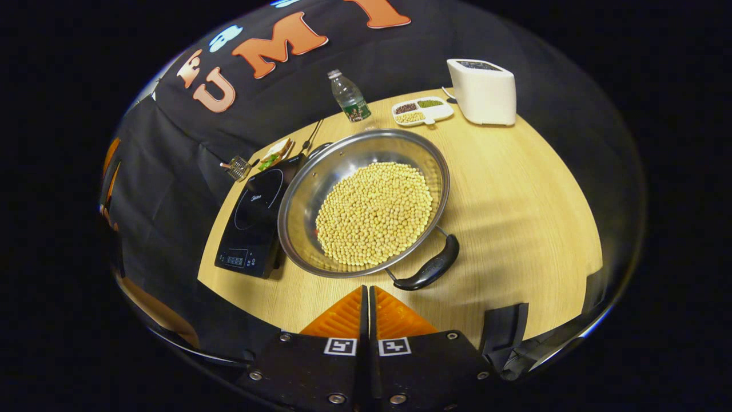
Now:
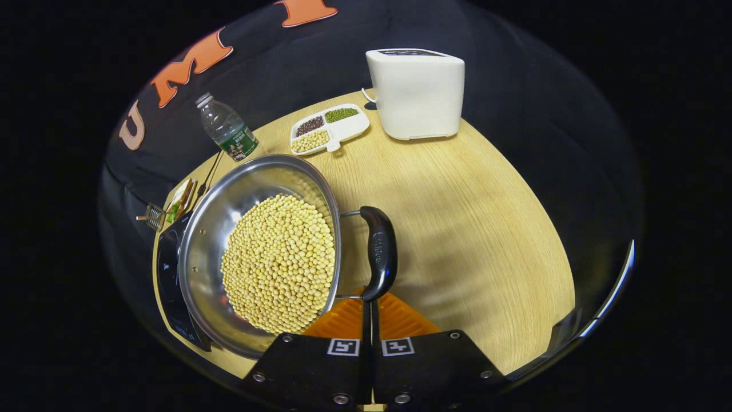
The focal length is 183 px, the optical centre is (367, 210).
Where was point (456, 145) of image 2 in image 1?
[515, 132]
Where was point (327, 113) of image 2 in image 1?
[419, 101]
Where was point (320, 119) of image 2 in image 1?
[414, 105]
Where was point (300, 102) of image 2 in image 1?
[393, 90]
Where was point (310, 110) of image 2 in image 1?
[404, 97]
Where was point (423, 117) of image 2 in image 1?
[490, 109]
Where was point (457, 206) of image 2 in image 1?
[510, 164]
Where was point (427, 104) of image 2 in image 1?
[492, 101]
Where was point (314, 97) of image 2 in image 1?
[405, 88]
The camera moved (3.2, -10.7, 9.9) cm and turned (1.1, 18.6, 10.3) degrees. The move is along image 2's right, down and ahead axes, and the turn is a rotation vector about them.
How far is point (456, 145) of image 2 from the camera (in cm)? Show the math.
In image 1: (515, 132)
Lens distortion: too large to triangulate
Estimated depth ≈ 23.1 cm
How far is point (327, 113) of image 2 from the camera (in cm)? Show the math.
In image 1: (419, 101)
Lens distortion: too large to triangulate
Estimated depth ≈ 33.7 cm
